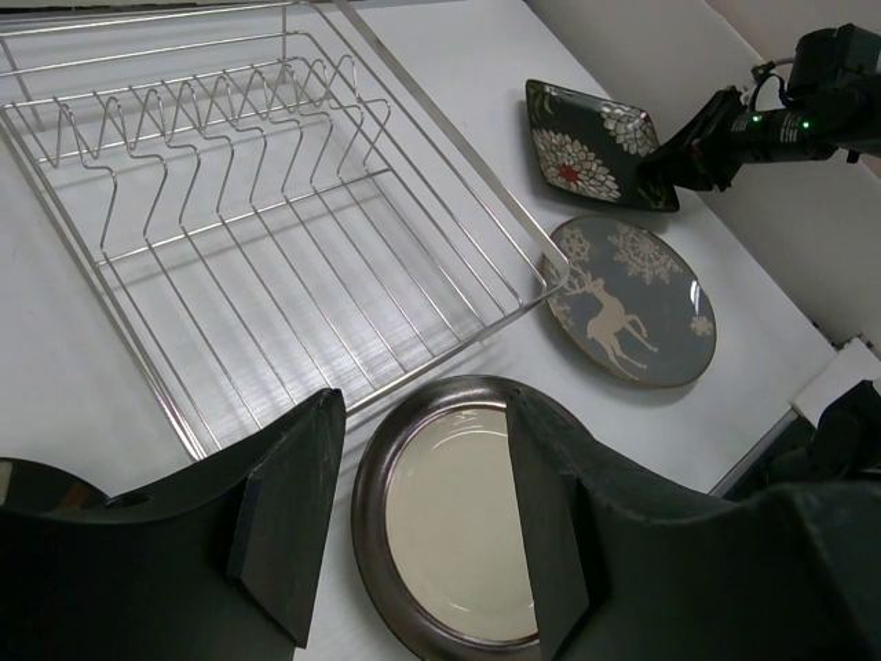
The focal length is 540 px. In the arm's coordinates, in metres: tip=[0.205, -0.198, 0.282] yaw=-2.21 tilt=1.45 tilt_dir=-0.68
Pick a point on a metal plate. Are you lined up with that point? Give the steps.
Metal plate: pixel (432, 641)
Going straight down, the gripper lands at: (315, 558)
Gap right in the picture ≈ 0.081 m
Gap up in the picture ≈ -0.049 m
Picture right, in the arm's axes = (cos(yaw), sin(yaw)) = (cos(-2.21), sin(-2.21)) = (-0.597, -0.803)
Picture up, in the arm's axes = (-sin(yaw), cos(yaw)) = (0.803, -0.597)
Move = gap right × picture right + gap up × picture up = 0.081 × (-0.597, -0.803) + (-0.049) × (0.803, -0.597) = (-0.088, -0.036) m
Target = tip + move = (0.205, -0.198) + (-0.088, -0.036) = (0.117, -0.234) m
Length of the move = √((-0.088)² + (-0.036)²) = 0.095 m
Lined up (within 0.02 m)? 0.095 ≥ 0.02, so no
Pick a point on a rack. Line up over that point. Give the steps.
Rack: pixel (280, 223)
Going straight down, the gripper lands at: (315, 558)
Gap right in the picture ≈ -0.068 m
Gap up in the picture ≈ 0.281 m
Picture right, in the arm's axes = (cos(yaw), sin(yaw)) = (cos(-2.21), sin(-2.21)) = (-0.597, -0.803)
Picture up, in the arm's axes = (-sin(yaw), cos(yaw)) = (0.803, -0.597)
Move = gap right × picture right + gap up × picture up = -0.068 × (-0.597, -0.803) + 0.281 × (0.803, -0.597) = (0.266, -0.113) m
Target = tip + move = (0.205, -0.198) + (0.266, -0.113) = (0.471, -0.311) m
Length of the move = √(0.266² + (-0.113)²) = 0.289 m
Lined up to begin with (within 0.02 m)? 0.289 ≥ 0.02, so no
